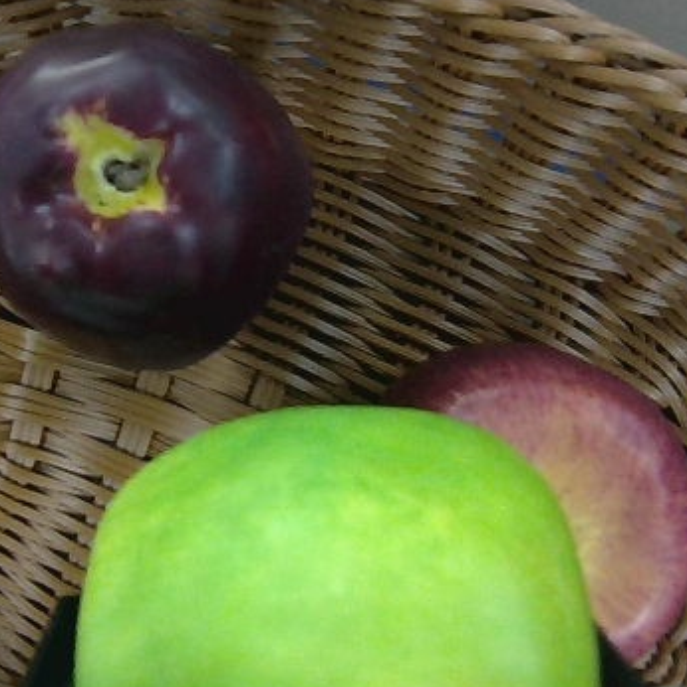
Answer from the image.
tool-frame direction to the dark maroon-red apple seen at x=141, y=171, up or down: Up.
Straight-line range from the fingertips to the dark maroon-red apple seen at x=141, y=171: 9 cm.
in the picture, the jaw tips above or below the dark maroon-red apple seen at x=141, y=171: Below.
